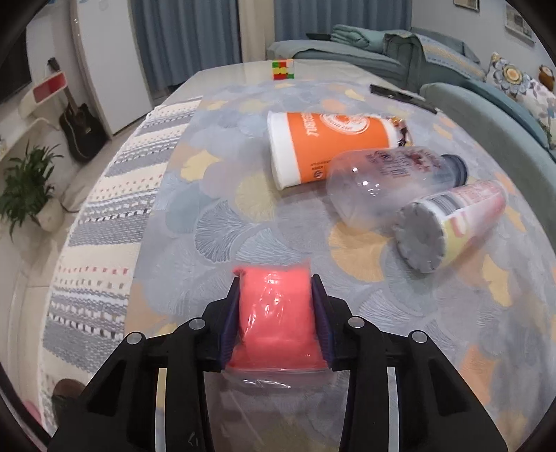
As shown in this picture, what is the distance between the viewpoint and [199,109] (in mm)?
335

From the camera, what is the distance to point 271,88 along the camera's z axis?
373 mm

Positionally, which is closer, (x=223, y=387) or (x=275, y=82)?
(x=223, y=387)

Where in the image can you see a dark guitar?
[79,127]

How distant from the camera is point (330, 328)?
0.245ft

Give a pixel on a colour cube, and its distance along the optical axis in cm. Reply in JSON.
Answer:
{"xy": [283, 69], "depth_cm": 44.5}

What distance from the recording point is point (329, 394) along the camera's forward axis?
0.086m

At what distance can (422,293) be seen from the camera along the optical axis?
0.386 ft

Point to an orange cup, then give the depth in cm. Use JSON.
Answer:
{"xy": [330, 144], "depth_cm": 15.9}

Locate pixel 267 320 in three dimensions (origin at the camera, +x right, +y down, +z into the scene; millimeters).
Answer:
(-5, 44, 94)

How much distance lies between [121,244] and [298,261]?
0.158 m

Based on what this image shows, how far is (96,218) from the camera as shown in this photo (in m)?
0.182

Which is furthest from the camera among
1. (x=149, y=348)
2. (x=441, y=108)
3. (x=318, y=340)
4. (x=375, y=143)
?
(x=441, y=108)

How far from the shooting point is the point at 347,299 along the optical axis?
0.121 meters

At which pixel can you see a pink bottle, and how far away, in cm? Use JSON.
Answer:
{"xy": [452, 218], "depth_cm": 9.5}

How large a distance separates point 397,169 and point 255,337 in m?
0.136

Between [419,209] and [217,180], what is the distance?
0.170 meters

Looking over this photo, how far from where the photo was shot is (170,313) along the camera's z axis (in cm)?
11.8

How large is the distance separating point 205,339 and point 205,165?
0.610 feet

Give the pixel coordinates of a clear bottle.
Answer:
[393,180]

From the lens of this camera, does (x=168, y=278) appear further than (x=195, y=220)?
No

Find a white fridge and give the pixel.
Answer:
(106, 64)

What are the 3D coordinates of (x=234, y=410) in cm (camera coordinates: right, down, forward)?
(-2.3, 9.9, 8.2)
